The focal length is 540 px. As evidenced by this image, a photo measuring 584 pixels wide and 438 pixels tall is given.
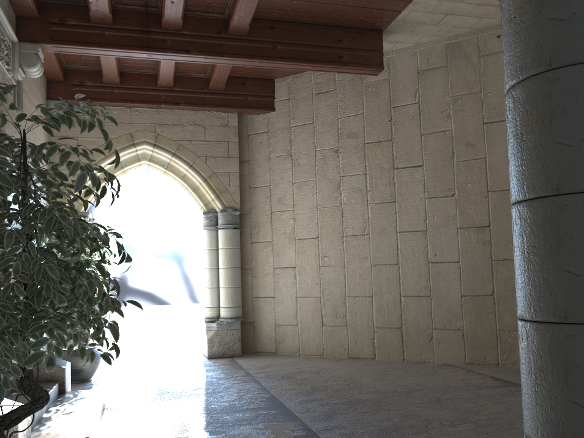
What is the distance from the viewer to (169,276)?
8050 mm

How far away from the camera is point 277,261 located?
648 centimetres

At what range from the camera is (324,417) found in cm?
348

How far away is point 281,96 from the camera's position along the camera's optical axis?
261 inches

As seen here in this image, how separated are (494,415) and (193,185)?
14.3 feet

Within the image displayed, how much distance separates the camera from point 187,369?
18.1 ft

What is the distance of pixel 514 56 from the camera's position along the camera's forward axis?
1.08 metres

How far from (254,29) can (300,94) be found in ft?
4.87

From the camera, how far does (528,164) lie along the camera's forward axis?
1.04 metres

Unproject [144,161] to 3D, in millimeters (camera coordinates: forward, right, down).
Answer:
(6476, -1748, -677)

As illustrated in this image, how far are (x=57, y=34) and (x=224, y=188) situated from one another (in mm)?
2504

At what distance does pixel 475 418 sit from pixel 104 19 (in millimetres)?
4235

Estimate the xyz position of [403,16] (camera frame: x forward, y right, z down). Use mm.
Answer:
(5208, 1052, -1907)

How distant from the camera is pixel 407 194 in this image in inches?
227

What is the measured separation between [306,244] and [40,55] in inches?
129

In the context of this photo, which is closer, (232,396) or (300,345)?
(232,396)

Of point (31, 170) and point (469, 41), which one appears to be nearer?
point (31, 170)

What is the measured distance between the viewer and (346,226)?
607cm

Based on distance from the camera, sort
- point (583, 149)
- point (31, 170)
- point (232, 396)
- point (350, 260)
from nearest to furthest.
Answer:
1. point (583, 149)
2. point (31, 170)
3. point (232, 396)
4. point (350, 260)

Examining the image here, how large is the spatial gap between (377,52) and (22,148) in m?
4.16

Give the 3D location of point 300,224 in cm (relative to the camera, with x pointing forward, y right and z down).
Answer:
(637, 10, 6)

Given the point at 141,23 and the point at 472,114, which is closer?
the point at 141,23

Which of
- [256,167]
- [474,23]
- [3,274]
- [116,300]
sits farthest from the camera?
[256,167]
